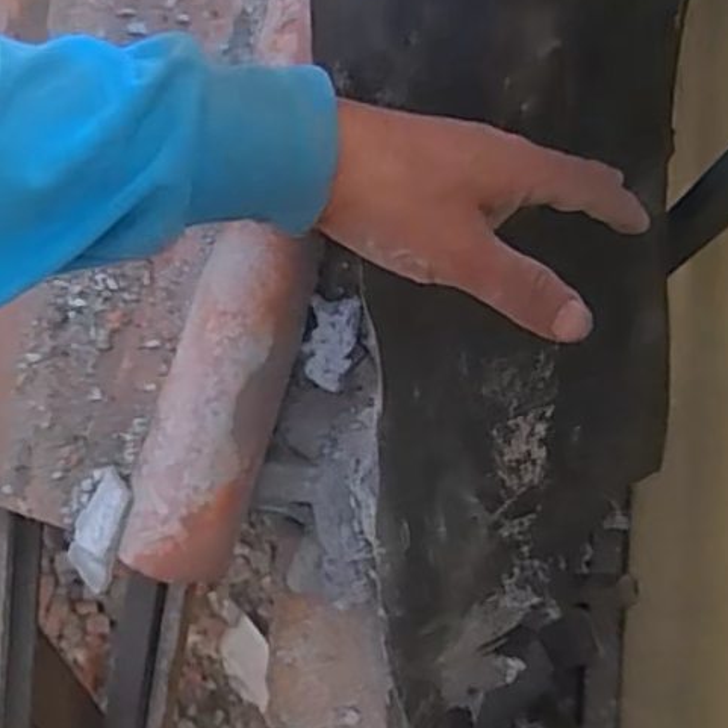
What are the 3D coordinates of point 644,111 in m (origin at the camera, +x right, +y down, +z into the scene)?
(0.146, -0.132, 0.458)

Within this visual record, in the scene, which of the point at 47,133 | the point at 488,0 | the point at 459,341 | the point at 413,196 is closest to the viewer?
the point at 47,133

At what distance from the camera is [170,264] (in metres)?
0.53

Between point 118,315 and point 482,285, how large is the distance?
0.924 feet

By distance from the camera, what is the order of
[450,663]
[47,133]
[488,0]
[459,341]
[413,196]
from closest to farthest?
[47,133] → [413,196] → [488,0] → [459,341] → [450,663]

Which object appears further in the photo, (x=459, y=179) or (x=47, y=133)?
(x=459, y=179)

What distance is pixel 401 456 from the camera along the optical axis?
454 mm

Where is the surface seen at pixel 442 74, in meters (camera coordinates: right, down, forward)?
(0.034, -0.127, 0.385)

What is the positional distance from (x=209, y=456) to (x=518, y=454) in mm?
178

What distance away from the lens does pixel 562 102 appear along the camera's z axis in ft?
1.39

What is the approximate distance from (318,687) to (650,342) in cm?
33.1

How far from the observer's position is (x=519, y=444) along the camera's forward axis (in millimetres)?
497

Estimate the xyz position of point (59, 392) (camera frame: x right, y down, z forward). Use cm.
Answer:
(-18.8, 1.8, 54.7)

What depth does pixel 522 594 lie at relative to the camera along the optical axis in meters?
0.59

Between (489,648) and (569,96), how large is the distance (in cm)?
38.1

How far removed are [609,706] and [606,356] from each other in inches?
18.41

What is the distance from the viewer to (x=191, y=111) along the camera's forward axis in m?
0.28

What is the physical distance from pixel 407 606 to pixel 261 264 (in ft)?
0.71

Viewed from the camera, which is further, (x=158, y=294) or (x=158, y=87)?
(x=158, y=294)

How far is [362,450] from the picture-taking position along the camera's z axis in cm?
53.3

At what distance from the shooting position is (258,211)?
1.023 feet

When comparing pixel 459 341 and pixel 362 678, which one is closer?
pixel 459 341

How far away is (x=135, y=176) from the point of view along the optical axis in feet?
0.90
